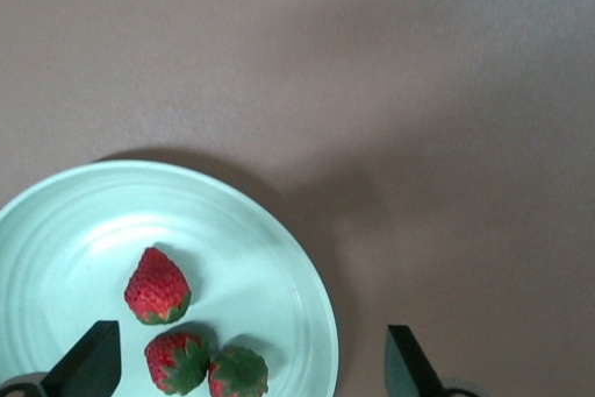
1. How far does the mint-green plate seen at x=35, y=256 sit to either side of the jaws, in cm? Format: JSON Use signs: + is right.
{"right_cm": -12.2}
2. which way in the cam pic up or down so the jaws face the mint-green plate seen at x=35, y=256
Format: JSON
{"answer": "up"}
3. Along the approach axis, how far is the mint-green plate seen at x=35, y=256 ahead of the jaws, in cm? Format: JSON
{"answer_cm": 7.7}
